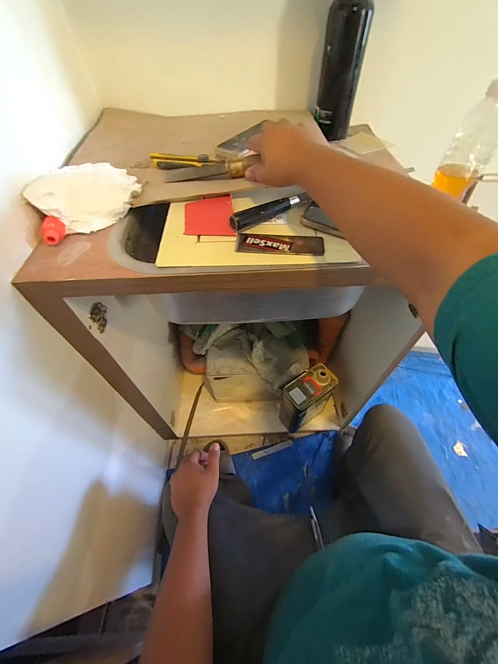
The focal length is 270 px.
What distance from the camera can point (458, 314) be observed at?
20.2 cm

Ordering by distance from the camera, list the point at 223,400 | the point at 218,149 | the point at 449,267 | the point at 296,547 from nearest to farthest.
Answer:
the point at 449,267
the point at 296,547
the point at 218,149
the point at 223,400

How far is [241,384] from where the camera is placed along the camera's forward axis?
107.7 centimetres

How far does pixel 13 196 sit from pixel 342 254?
1.635 feet

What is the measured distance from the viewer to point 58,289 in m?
0.39

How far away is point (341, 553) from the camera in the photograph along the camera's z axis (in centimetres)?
35.7

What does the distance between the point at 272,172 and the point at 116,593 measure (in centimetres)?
90.3

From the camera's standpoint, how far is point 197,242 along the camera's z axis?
1.384ft

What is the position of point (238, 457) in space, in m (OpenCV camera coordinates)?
(-0.039, 0.487, 1.051)

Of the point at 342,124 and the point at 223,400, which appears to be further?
the point at 223,400

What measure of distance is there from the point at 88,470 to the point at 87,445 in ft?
0.16

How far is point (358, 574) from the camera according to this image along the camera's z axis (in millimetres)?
295

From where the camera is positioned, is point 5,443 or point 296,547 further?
point 296,547

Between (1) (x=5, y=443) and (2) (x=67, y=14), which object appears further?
(2) (x=67, y=14)

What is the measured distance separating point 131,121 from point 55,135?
17.3cm

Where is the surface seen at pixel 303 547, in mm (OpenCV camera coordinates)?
(90, 357, 449)

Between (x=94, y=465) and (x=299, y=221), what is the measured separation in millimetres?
616

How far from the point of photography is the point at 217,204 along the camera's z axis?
0.47 metres

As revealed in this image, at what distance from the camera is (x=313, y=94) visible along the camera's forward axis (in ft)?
2.14

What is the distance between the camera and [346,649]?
24.0 centimetres

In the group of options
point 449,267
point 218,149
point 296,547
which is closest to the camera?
point 449,267

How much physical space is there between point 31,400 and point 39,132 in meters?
0.52

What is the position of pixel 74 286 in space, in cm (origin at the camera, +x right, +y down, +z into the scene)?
(-25.2, -6.6, 39.1)
